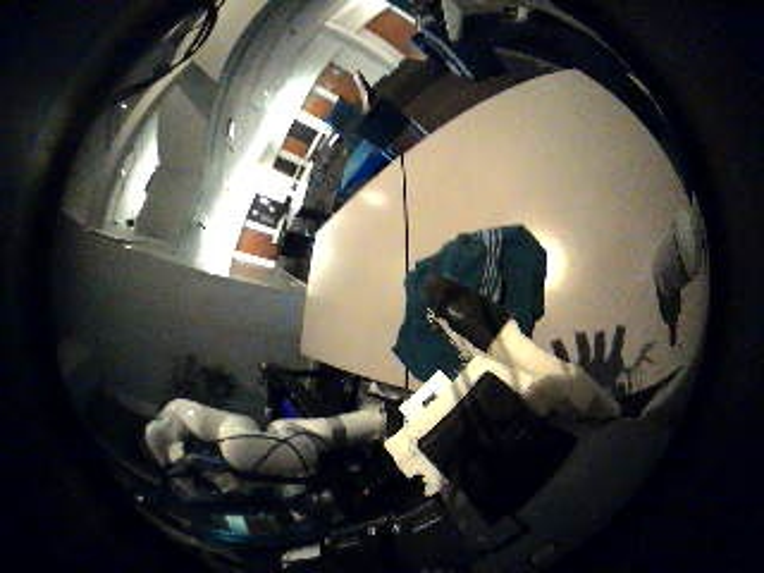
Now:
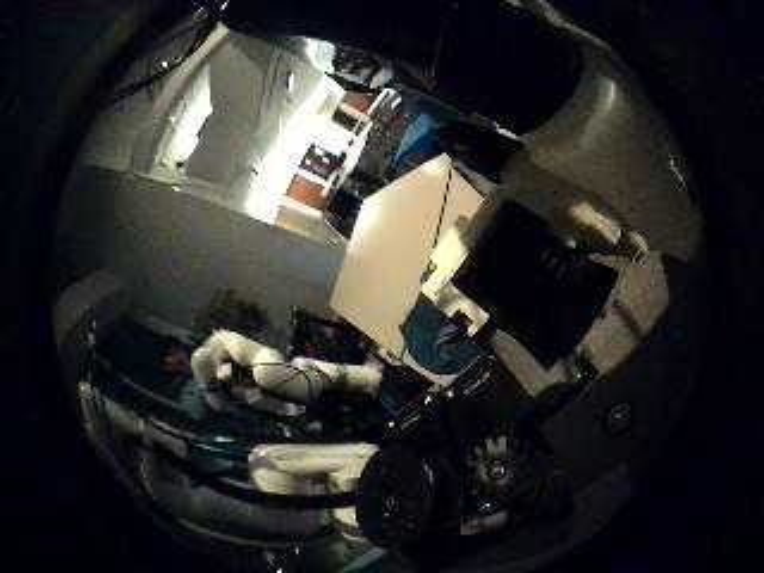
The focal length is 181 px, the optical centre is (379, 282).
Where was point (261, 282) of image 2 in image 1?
[223, 343]
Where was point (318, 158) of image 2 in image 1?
[264, 208]
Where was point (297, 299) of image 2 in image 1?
[264, 355]
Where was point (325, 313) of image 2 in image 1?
[298, 364]
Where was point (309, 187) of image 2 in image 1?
[259, 238]
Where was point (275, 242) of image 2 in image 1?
[233, 296]
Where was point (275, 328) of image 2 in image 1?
[247, 390]
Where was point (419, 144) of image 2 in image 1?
[362, 172]
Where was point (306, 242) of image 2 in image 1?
[264, 291]
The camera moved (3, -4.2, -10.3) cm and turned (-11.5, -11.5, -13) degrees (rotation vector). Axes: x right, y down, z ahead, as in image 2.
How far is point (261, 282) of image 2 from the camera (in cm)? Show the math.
In image 1: (223, 343)
Lens distortion: too large to triangulate
Depth by eye ≈ 201.3 cm
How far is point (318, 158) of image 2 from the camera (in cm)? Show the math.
In image 1: (264, 208)
Lens distortion: too large to triangulate
Depth by eye ≈ 509.8 cm
